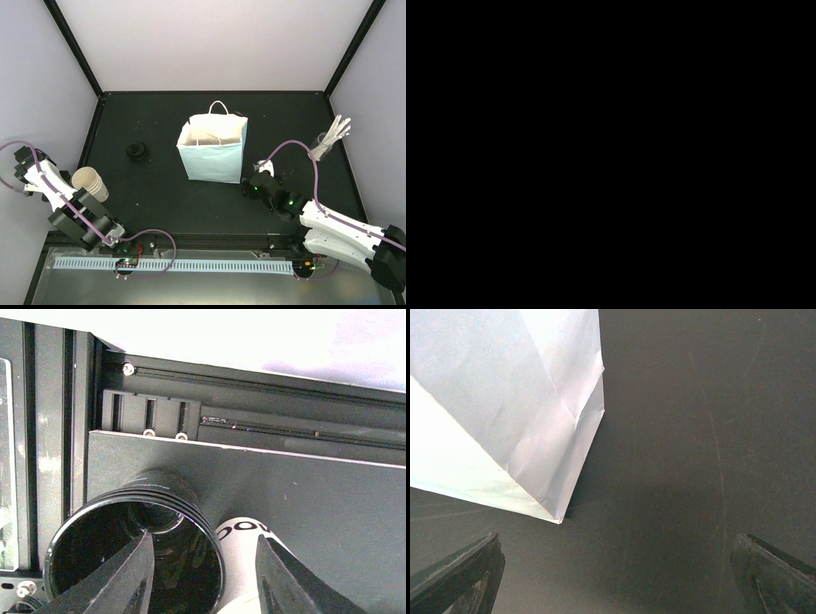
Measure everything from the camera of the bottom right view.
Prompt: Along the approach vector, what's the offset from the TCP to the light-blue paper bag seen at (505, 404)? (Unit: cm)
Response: 2.7 centimetres

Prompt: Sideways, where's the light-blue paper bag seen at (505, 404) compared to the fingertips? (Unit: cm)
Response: Left by 4.5 centimetres

